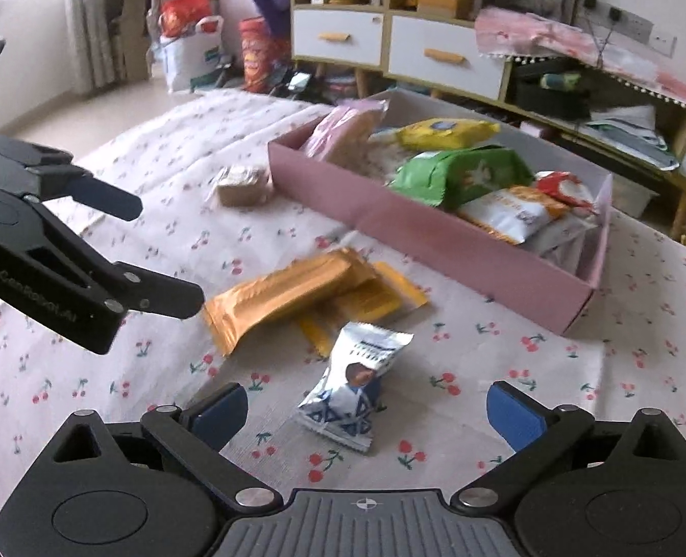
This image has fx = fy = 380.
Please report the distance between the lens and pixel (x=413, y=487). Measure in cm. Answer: 14.9 cm.
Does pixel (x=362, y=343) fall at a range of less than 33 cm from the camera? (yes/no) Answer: Yes.
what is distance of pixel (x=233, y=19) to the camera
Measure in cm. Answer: 150.5 cm.
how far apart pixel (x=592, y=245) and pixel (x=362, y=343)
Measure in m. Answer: 0.190 m.
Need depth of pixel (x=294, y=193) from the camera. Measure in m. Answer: 0.293 m.
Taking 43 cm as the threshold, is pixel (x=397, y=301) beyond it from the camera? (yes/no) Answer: No.
